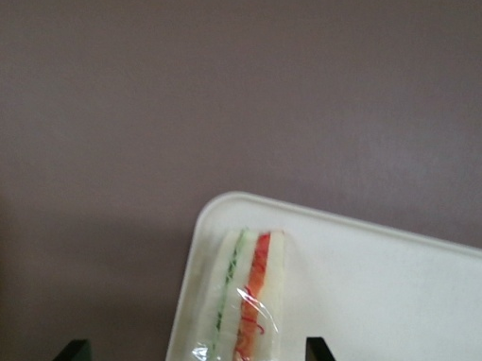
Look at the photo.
(1) How far to the side of the end effector does the cream tray at column 412, row 313 lie? (in centimeters) Number only. Positive means right.
Solution: 14.4
(2) How far ahead, along the approach direction, is the cream tray at column 412, row 313 from the gripper fingers? (in centimeters) Number only.
Solution: 11.6
(3) From the jaws, how far left or right is the sandwich at column 236, row 331? (in centimeters) Number only. Positive means right.
Solution: 0.7
(4) Measured only along the gripper's pointing direction, how far away from the fingertips is the sandwich at column 236, row 331? (in centimeters) Number only.
Solution: 10.0
